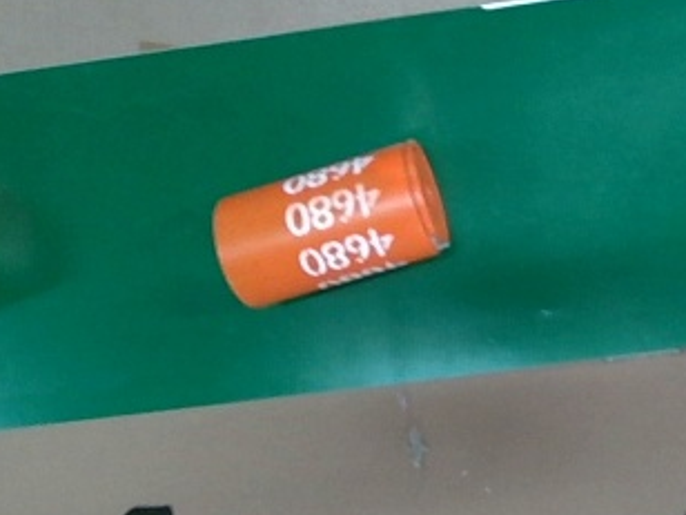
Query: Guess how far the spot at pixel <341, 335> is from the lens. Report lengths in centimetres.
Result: 36.2
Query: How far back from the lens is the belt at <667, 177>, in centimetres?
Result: 32.8
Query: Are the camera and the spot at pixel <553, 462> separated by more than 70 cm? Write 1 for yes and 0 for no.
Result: 0
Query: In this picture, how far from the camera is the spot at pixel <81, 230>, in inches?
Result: 14.8
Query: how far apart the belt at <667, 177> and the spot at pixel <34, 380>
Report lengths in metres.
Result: 0.276
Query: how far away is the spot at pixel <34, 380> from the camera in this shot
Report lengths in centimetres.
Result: 39.0
